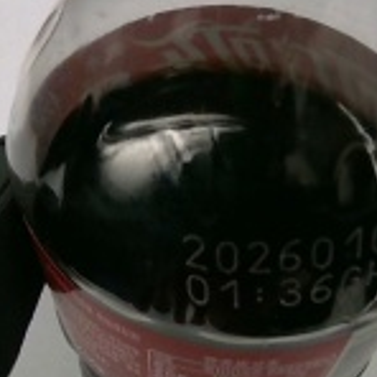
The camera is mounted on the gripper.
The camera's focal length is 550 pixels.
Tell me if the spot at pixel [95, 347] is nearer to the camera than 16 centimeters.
yes
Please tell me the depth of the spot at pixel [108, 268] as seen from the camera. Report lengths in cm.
6.9 centimeters
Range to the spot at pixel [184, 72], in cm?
6.5 centimeters
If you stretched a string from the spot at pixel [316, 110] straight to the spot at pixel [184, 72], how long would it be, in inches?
0.6 inches
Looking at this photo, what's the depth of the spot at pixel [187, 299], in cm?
6.8 centimeters
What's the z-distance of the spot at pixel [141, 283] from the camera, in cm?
6.8 centimeters
